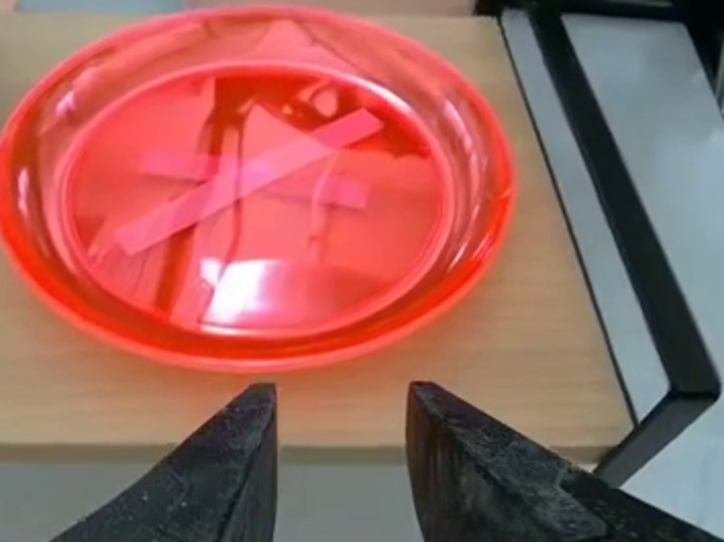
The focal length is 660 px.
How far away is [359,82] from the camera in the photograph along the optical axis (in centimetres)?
24.0

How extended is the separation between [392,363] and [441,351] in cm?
1.4

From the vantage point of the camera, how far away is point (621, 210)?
17.7 cm

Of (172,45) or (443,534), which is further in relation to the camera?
(172,45)

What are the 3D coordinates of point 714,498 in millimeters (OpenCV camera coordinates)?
(165, 107, 323)

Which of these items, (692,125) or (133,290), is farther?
(692,125)

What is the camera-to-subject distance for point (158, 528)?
59mm

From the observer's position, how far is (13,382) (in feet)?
0.531

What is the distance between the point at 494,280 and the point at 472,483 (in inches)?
5.02

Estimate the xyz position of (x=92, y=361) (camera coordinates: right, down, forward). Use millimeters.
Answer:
(-72, 24, 169)

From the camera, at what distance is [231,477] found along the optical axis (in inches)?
2.77

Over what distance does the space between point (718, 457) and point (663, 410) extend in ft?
0.735

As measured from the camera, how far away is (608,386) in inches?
7.18

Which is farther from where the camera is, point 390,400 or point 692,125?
point 692,125

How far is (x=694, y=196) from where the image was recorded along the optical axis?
0.450 m

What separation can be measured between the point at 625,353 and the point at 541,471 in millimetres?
114

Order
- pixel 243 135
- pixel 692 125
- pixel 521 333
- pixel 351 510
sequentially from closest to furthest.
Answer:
pixel 521 333 < pixel 243 135 < pixel 351 510 < pixel 692 125

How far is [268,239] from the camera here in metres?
0.199

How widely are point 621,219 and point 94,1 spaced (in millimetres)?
506

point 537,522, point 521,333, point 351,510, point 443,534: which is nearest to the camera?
point 537,522

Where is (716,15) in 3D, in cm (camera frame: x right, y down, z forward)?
(26.9, -19.5, 54.8)

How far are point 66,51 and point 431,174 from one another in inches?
6.10

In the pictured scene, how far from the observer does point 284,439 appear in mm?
162
